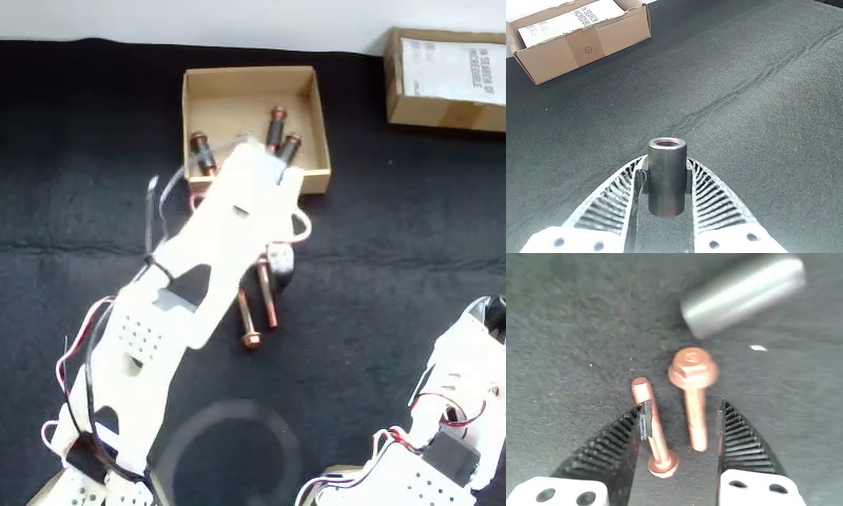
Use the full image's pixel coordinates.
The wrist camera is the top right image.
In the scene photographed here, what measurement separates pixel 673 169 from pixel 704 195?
2.1cm

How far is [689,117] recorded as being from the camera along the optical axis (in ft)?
0.861

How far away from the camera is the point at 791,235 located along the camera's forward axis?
174 millimetres

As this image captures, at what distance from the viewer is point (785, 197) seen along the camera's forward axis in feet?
0.637

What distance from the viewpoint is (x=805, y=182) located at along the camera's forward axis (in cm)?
20.0

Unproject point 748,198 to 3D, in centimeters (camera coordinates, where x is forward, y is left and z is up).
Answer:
(19.7, -6.2, -6.2)

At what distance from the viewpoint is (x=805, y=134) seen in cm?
23.0

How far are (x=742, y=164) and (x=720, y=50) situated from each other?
18.5 cm

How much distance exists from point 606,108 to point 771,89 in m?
0.194

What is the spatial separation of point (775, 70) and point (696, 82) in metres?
0.099

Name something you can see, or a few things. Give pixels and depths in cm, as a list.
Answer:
- dark grey metal sleeve [666, 182]: 11.6 cm

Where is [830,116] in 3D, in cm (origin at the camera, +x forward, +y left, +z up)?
(24.0, -15.8, 0.6)

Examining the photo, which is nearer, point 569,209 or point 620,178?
point 620,178

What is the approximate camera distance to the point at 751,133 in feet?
0.784

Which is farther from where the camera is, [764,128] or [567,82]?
[567,82]

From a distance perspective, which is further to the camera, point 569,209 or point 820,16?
point 820,16

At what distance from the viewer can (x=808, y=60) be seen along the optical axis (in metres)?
0.300

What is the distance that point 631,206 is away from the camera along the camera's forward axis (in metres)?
0.092
